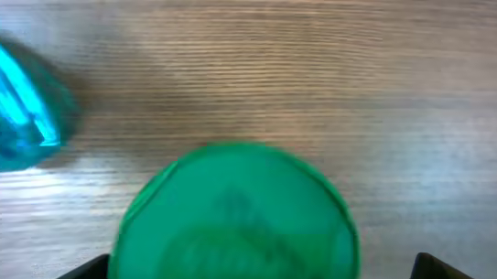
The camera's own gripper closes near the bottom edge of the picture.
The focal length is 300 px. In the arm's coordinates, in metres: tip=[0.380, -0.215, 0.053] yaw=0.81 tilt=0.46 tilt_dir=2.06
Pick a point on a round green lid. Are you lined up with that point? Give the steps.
Round green lid: pixel (235, 255)
Spot straight below the gripper: (262, 270)
Offset right in the image ~ -0.010 m
Offset up in the image ~ 0.011 m
Image right, in the arm's axes = (cos(yaw), sin(yaw)) = (cos(0.81), sin(0.81)) = (0.689, 0.724)
Image up, in the arm's axes = (-sin(yaw), cos(yaw)) = (-0.724, 0.689)
Move = offset right * image right + offset up * image up = -0.010 * (0.689, 0.724) + 0.011 * (-0.724, 0.689) = (-0.015, 0.000) m
New position = tip + move = (0.380, -0.215) + (-0.015, 0.000) = (0.365, -0.215) m
Length of the move = sqrt((-0.015)**2 + 0.000**2) = 0.015 m
Lined up (within 0.02 m)? 0.015 < 0.02, so yes
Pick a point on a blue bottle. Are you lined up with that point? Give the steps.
Blue bottle: pixel (24, 106)
Spot straight below the gripper: (262, 270)
Offset right in the image ~ -0.096 m
Offset up in the image ~ 0.058 m
Image right, in the arm's axes = (cos(yaw), sin(yaw)) = (cos(0.81), sin(0.81)) = (0.689, 0.724)
Image up, in the arm's axes = (-sin(yaw), cos(yaw)) = (-0.724, 0.689)
Move = offset right * image right + offset up * image up = -0.096 * (0.689, 0.724) + 0.058 * (-0.724, 0.689) = (-0.108, -0.030) m
New position = tip + move = (0.380, -0.215) + (-0.108, -0.030) = (0.272, -0.245) m
Length of the move = sqrt((-0.108)**2 + (-0.030)**2) = 0.112 m
Lined up (within 0.02 m)? 0.112 >= 0.02, so no
